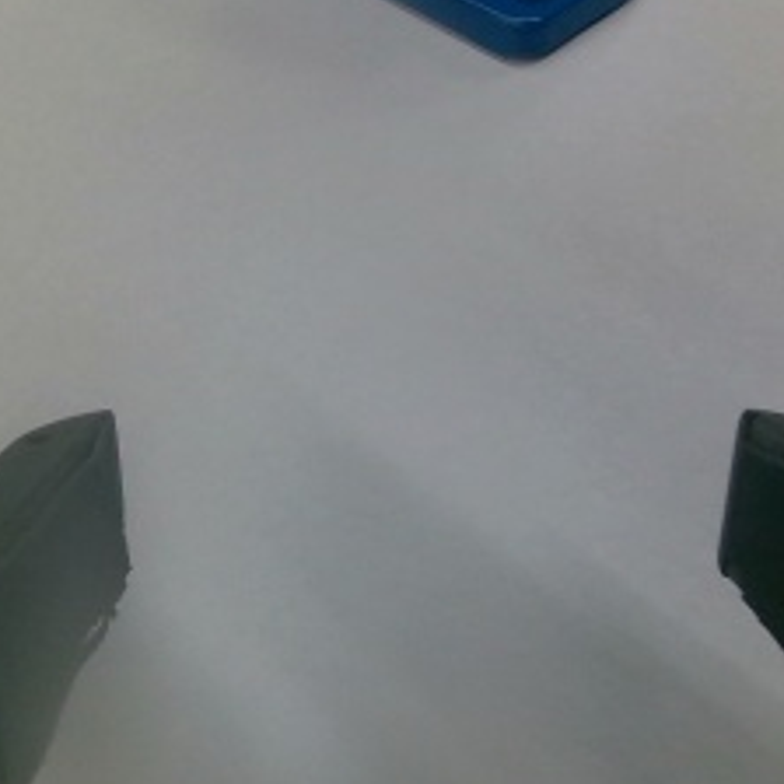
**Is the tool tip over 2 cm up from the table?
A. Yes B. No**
A.

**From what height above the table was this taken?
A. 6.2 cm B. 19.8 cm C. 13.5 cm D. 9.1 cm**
C.

